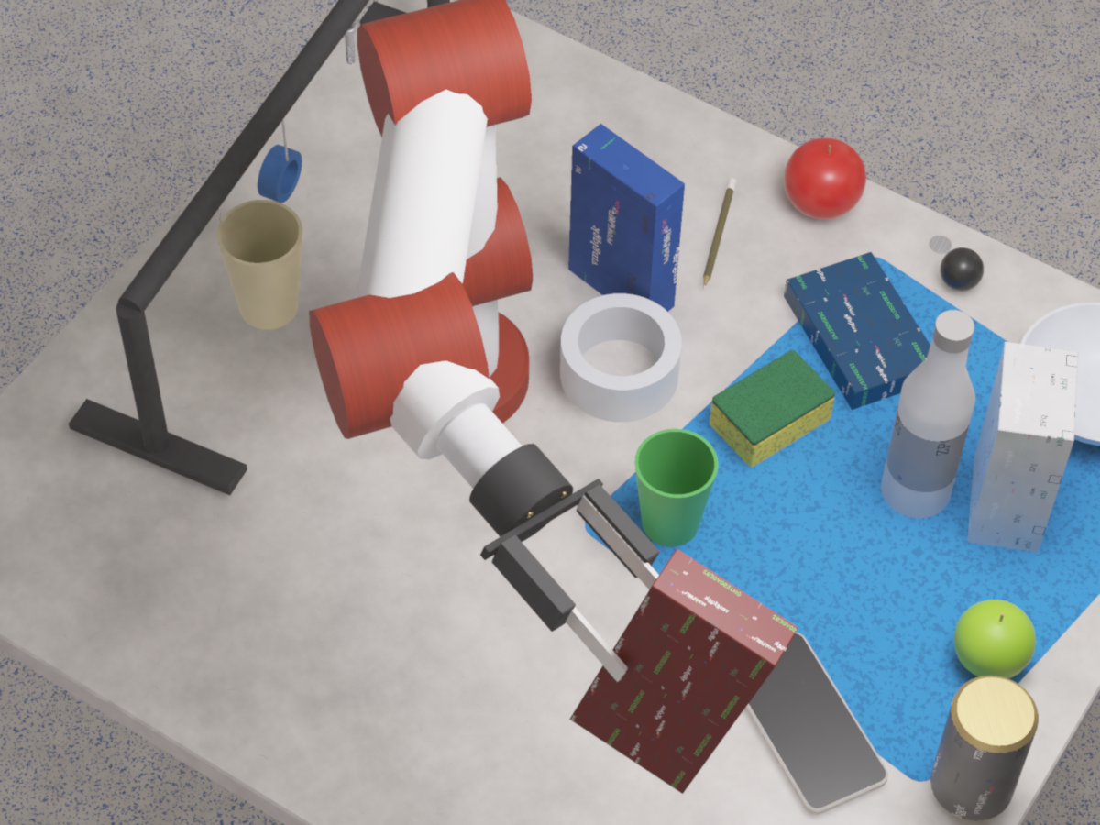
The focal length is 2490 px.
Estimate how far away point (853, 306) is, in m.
2.224
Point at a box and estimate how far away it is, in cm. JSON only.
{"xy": [623, 219], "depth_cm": 215.3}
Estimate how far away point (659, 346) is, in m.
2.202
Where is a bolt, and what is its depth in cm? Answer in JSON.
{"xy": [350, 45], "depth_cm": 220.9}
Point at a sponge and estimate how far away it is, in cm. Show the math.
Position in the image: (772, 408)
Opposite edges: (722, 437), (820, 378)
Span in the image = sqrt((820 - 722)^2 + (437 - 378)^2) = 114 px
Physical span: about 10.0 cm
Depth = focal length * physical span / span in the image = 2490 * 10.0 / 114 = 218.4 cm
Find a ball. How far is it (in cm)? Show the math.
Position in the image: (962, 269)
Opposite edges: (946, 254), (977, 284)
Span in the image = sqrt((977 - 946)^2 + (284 - 254)^2) = 43 px
Physical span: about 3.9 cm
Depth = focal length * physical span / span in the image = 2490 * 3.9 / 43 = 225.8 cm
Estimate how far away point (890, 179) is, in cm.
324.3
